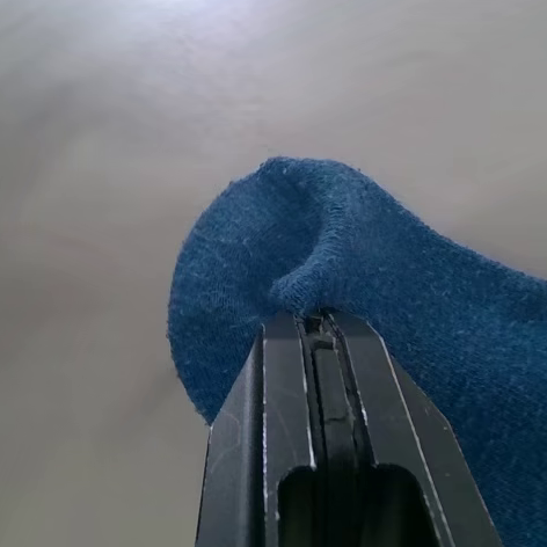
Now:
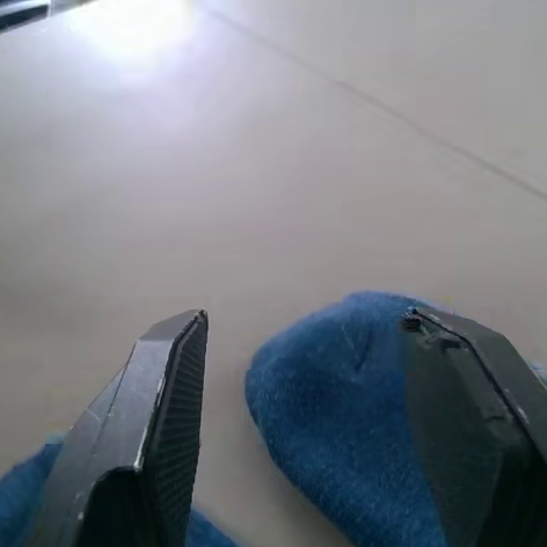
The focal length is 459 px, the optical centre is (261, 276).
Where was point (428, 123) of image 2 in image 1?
out of view
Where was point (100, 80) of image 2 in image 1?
out of view
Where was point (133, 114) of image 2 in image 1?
out of view
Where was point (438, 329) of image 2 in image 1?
on the gripper
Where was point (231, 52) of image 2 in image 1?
out of view
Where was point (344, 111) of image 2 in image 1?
out of view
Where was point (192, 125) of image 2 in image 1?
out of view
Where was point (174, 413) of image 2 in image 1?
on the gripper
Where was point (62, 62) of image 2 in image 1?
out of view
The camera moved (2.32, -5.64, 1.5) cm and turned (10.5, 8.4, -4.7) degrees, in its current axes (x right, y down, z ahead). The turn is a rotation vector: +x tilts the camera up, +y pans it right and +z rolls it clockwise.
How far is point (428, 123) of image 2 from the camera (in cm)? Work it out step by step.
Same point in image 1: out of view, so can't triangulate
Estimated depth ≈ 26.5 cm
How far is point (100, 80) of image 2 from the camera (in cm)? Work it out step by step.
Same point in image 1: out of view, so can't triangulate
Estimated depth ≈ 37.3 cm
